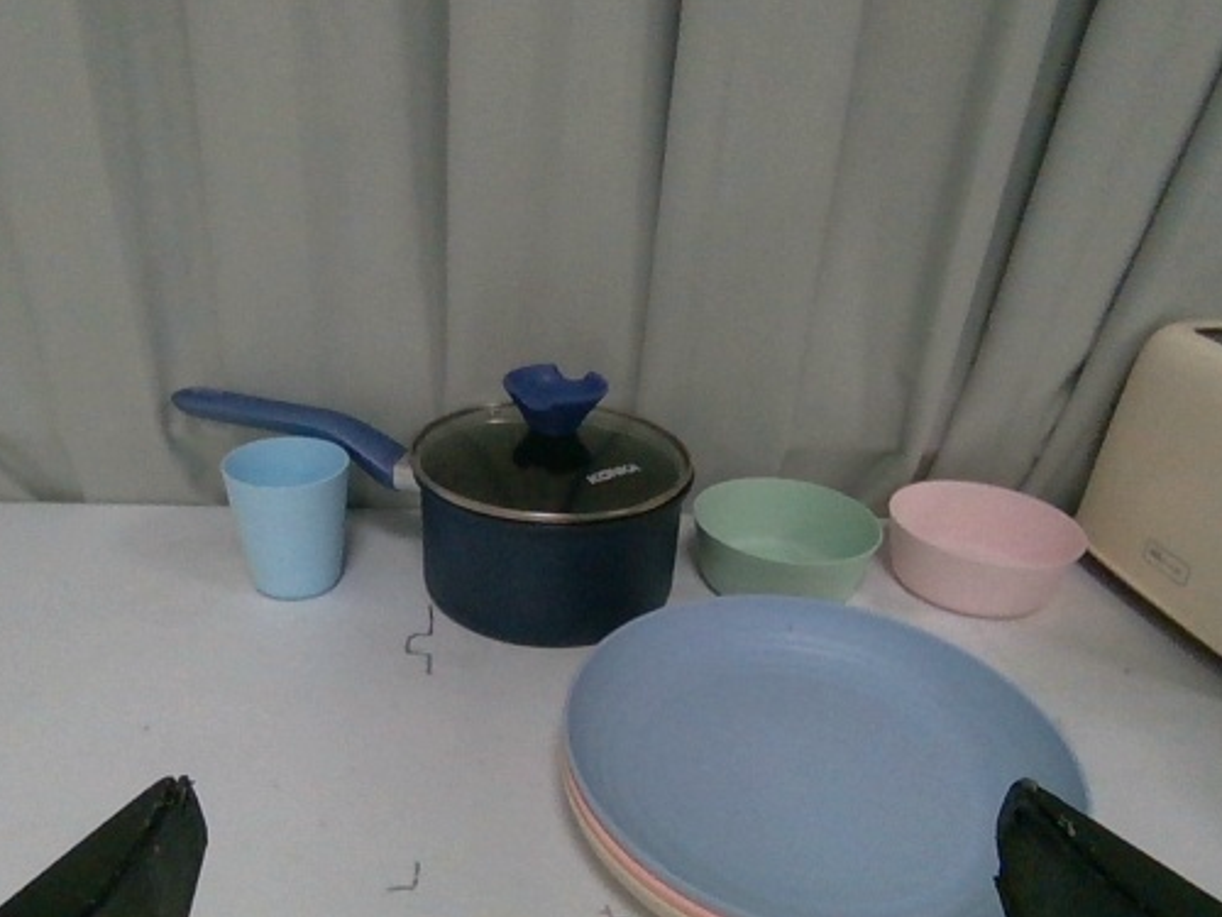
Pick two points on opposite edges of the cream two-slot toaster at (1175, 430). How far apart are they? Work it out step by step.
Physical size ≈ 18.9 cm
Edges: (1175, 324), (1175, 624)
Size in pixels = 624 - 324 = 300 px
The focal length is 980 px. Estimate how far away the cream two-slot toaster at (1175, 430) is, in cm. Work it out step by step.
Depth = focal length × physical size / size in pixels = 980 × 18.9 / 300 = 61.7 cm
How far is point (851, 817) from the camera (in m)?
0.441
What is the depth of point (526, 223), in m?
0.585
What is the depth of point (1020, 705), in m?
0.450
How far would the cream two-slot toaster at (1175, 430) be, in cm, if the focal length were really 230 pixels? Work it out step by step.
Depth = focal length × physical size / size in pixels = 230 × 18.9 / 300 = 14.5 cm
